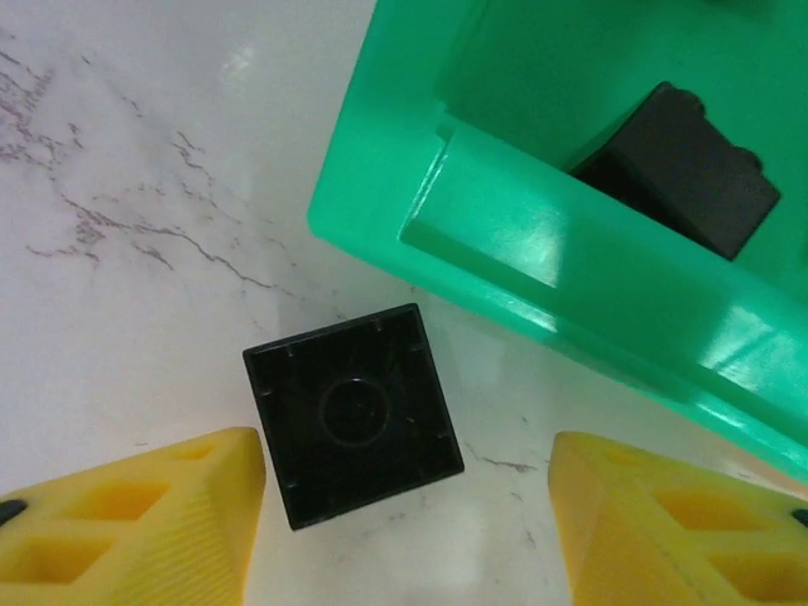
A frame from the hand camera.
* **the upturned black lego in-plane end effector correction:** Left 0.4 in, up 0.5 in
